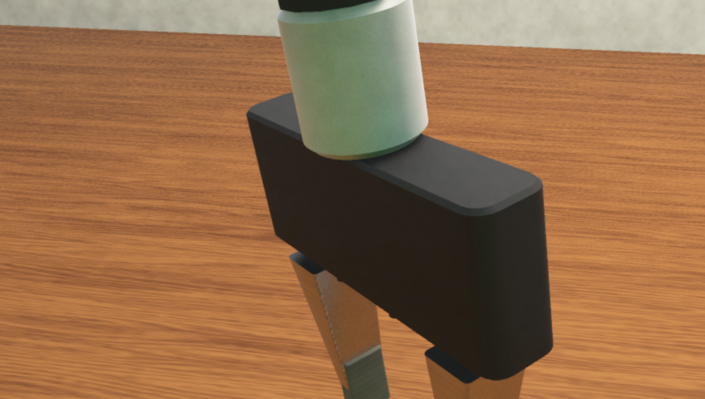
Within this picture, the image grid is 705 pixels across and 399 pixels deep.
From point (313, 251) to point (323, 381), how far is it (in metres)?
0.656

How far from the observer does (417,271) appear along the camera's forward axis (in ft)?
0.775

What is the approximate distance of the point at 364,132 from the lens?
0.238 meters

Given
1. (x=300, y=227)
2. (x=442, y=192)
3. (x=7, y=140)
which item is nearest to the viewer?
(x=442, y=192)

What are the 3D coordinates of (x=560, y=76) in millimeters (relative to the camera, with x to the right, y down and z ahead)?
(560, -332, 2089)

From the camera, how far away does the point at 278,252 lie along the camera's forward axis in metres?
1.210

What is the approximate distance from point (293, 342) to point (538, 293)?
800mm

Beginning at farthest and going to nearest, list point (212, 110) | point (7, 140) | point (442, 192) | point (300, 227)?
point (212, 110) → point (7, 140) → point (300, 227) → point (442, 192)

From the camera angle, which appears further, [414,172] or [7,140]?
[7,140]

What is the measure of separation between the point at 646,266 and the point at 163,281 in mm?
720

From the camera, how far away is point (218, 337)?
3.303ft

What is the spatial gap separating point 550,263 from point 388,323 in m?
0.300

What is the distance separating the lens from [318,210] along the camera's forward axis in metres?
0.282

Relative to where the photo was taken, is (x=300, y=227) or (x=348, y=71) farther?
(x=300, y=227)

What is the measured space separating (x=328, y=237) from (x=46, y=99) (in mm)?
1798

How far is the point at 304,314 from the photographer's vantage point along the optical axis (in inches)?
41.49

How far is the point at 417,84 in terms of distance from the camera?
243 millimetres

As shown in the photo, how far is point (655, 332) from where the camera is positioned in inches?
40.07

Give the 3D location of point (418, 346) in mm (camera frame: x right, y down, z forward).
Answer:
(84, 187, 989)

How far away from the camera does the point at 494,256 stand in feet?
0.682

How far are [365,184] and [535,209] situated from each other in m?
0.057

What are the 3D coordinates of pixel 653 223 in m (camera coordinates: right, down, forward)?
(0.505, 0.040, 1.302)
